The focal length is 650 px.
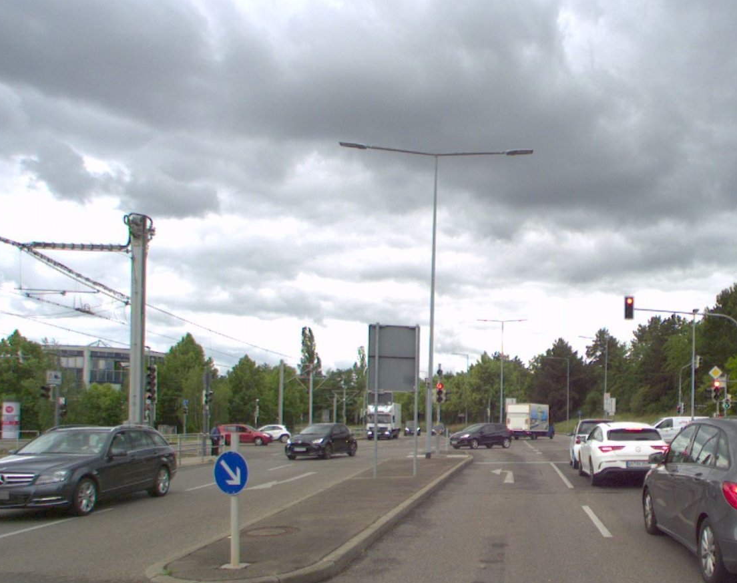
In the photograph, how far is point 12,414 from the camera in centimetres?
7186

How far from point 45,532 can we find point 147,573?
14.7 feet

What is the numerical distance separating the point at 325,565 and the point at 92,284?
24.0 metres

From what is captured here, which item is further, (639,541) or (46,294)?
(46,294)

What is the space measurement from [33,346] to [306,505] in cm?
8160

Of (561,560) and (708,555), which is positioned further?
(561,560)

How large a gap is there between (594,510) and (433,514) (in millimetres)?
2617

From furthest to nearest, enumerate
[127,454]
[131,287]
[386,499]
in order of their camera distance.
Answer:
[131,287]
[127,454]
[386,499]

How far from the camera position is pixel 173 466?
14.6m

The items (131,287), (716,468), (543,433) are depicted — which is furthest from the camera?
(543,433)

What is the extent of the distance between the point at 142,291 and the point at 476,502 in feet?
50.6

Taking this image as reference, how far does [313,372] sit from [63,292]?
52243 millimetres

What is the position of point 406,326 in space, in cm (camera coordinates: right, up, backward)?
(105, -86, -1628)

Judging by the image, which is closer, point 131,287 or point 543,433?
point 131,287

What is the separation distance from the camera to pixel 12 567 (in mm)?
7414

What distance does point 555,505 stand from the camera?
1033 cm

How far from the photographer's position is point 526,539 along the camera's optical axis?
7.43 metres

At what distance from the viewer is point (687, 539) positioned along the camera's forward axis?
19.5 ft

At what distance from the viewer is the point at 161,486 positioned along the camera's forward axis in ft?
46.2

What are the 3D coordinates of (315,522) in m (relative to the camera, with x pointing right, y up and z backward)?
(-0.68, -3.06, -8.64)

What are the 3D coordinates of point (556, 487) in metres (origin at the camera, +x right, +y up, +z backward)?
(4.09, -4.16, -13.20)

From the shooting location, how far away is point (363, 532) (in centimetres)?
778

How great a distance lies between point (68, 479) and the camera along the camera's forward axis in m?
11.4
